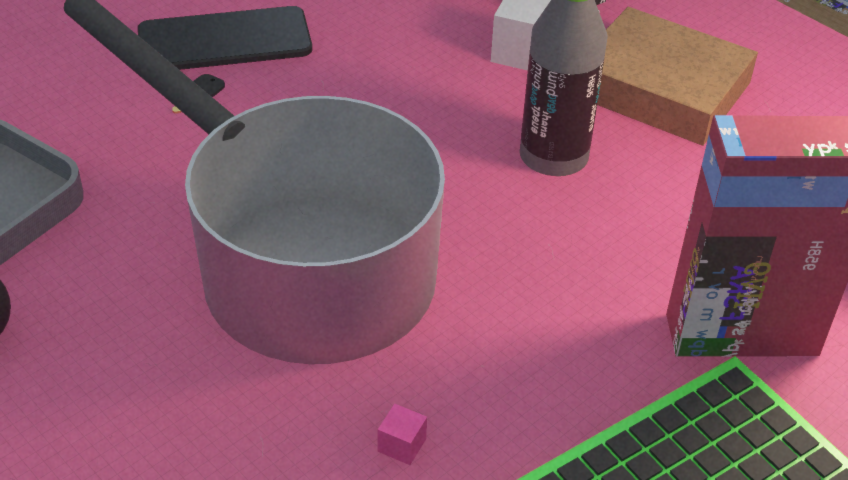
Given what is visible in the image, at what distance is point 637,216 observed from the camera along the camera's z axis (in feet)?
3.065

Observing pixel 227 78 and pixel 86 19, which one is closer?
pixel 86 19

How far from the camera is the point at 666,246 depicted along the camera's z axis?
912 mm

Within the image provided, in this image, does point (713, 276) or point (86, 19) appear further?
point (86, 19)

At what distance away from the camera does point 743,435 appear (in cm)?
76.9

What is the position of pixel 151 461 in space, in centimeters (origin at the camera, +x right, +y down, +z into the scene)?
(-16.8, 13.6, 76.3)

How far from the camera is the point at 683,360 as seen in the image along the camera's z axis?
83.3 cm

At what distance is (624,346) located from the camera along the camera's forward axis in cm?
84.0

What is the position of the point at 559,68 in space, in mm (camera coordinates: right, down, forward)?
(98, -124, 895)

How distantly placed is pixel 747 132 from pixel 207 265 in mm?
350

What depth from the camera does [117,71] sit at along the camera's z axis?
3.440ft

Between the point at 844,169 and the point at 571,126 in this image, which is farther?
the point at 571,126

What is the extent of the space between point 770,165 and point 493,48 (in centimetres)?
39.1

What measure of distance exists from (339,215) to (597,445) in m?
0.273

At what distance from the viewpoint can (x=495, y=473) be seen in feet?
2.503

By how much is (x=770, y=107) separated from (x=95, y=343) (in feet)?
1.897

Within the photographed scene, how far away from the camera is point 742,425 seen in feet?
2.549

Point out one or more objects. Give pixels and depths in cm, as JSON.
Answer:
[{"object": "box", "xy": [671, 74], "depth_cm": 100.9}]
